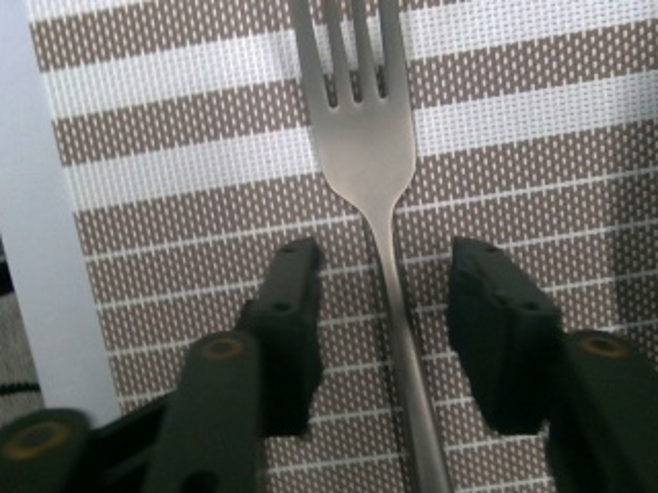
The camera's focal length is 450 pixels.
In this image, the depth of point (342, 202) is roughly 11 centimeters.
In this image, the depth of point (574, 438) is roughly 6 centimeters.
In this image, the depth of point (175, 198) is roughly 11 centimeters.
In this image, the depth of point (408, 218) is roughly 11 centimeters.
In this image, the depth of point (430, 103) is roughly 11 centimeters.
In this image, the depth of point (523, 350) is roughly 7 centimeters.
